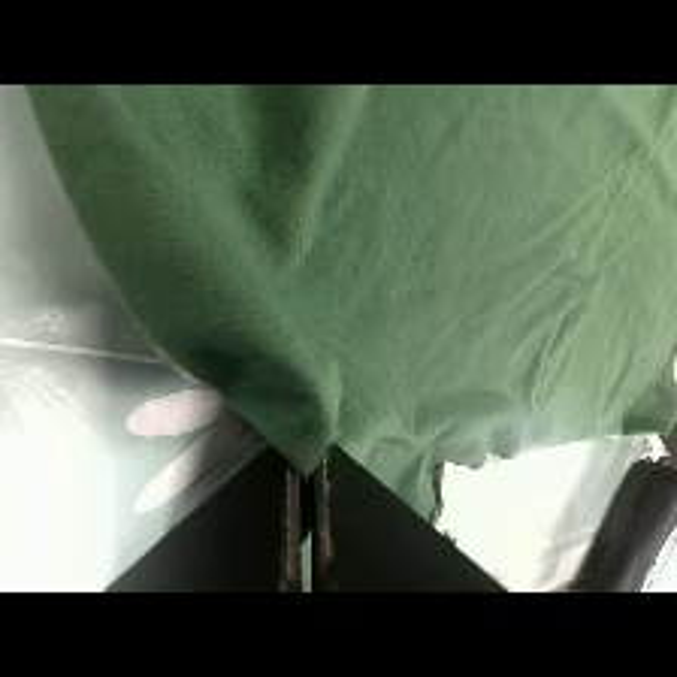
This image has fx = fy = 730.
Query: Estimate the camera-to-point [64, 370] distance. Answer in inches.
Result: 6.3 inches
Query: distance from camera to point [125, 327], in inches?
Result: 6.6 inches
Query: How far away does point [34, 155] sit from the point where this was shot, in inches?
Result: 5.3 inches
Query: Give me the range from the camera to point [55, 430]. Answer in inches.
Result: 6.5 inches
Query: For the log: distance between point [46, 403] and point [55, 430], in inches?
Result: 0.3 inches
